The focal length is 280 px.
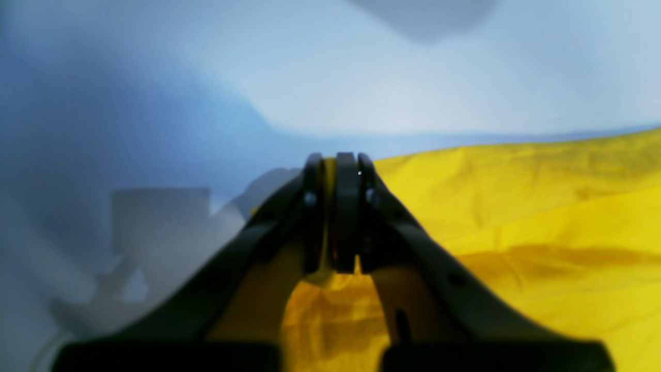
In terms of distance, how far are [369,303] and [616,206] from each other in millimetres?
147

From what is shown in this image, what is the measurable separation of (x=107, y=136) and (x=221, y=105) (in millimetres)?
60

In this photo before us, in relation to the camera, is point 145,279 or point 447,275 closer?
point 447,275

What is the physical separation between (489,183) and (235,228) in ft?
0.447

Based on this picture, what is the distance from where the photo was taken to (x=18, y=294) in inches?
5.68

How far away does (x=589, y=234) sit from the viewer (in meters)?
0.153

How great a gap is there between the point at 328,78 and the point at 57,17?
14.1 cm

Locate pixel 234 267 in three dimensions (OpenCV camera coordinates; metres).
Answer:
(-0.023, 0.018, 0.065)

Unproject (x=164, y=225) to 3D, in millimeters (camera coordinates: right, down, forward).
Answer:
(-90, 19, 148)

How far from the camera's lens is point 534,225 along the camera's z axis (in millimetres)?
151

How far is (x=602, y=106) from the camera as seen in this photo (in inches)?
6.26

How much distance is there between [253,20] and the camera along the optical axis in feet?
0.474

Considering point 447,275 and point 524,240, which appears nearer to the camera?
point 447,275

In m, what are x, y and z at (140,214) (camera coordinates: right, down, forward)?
(-0.103, 0.013, 0.146)

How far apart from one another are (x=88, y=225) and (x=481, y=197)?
20.5 cm

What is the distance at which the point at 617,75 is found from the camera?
158mm

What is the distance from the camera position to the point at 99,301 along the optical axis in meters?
0.148

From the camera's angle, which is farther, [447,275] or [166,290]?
[166,290]

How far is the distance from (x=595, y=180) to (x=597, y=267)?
0.049m

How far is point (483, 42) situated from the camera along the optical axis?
0.501 ft

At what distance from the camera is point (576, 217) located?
0.152 meters
